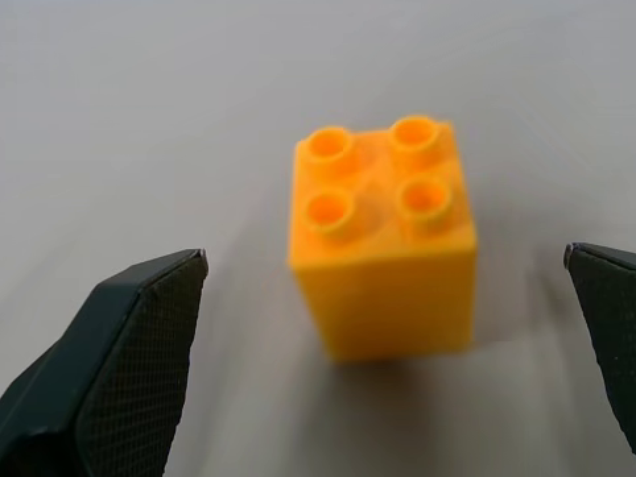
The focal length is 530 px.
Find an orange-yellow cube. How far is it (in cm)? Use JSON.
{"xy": [383, 228], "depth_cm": 8.6}
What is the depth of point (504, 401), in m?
0.10
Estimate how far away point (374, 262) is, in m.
0.08
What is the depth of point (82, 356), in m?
0.06
